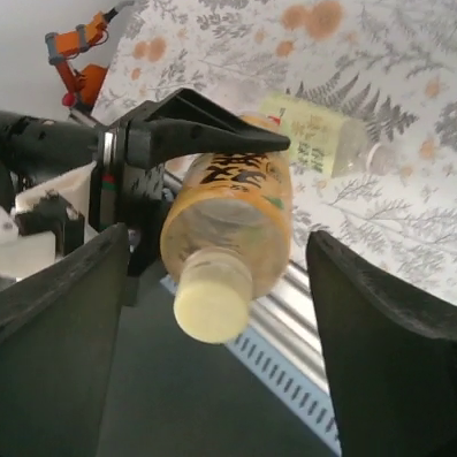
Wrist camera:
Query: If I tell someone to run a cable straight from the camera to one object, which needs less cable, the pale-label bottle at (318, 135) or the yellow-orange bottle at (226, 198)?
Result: the yellow-orange bottle
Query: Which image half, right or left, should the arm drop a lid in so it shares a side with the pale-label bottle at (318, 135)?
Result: right
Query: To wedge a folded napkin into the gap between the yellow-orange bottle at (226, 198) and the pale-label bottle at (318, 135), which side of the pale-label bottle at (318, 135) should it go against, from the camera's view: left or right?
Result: left
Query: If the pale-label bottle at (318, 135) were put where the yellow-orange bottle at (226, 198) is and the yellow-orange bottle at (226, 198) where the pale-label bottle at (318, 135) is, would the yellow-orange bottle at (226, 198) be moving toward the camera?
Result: no
